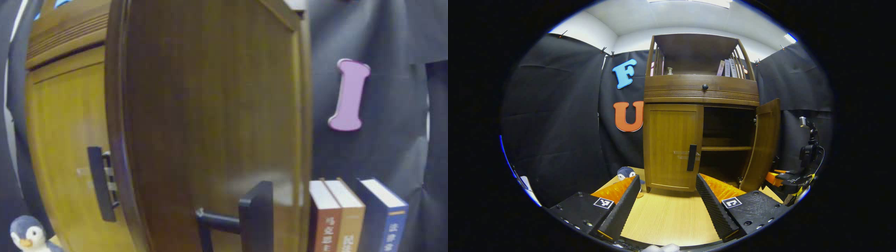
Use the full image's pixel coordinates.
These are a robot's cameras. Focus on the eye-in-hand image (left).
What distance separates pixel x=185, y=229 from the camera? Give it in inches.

That's 4.7 in.

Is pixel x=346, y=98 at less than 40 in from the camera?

Yep.

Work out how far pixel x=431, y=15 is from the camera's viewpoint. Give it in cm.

60.6 cm.

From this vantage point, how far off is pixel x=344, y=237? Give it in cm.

Approximately 35.1 cm.

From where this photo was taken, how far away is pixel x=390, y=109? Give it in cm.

The depth is 82.8 cm.

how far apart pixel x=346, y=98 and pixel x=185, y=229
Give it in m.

Approximately 0.887 m.

